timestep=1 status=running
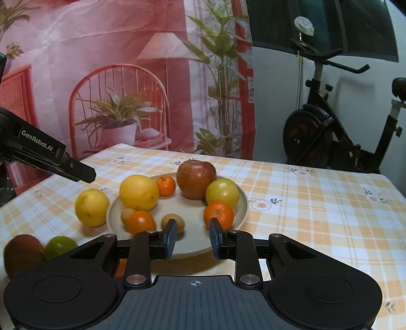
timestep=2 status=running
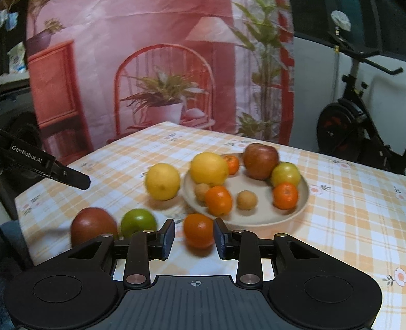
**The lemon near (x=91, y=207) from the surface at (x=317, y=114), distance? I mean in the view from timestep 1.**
127.2cm

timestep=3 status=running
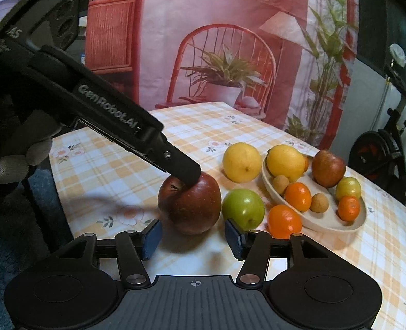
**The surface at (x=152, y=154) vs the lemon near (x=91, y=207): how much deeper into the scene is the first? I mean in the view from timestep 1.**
31.5cm

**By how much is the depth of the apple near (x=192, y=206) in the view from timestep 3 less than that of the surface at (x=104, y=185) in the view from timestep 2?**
18.9cm

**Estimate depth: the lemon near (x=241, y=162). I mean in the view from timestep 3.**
24.7cm

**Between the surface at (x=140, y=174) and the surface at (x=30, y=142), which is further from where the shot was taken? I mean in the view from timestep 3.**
the surface at (x=140, y=174)

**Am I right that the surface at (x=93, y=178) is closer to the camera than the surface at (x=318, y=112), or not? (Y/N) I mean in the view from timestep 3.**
Y

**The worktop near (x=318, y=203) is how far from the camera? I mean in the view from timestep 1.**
27.3cm

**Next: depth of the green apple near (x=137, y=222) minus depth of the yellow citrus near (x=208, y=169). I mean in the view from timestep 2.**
-8.8cm

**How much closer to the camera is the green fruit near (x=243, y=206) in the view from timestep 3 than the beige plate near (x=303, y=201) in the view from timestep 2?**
8.6cm

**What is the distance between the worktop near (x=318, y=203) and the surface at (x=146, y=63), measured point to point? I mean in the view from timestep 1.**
73.5cm

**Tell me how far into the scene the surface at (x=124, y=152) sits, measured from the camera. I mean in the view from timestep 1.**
57.2cm

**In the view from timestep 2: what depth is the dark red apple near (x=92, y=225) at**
16.8cm

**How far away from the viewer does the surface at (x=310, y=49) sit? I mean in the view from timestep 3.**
64.6cm

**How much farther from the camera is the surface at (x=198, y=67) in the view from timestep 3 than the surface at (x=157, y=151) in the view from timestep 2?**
18.3cm

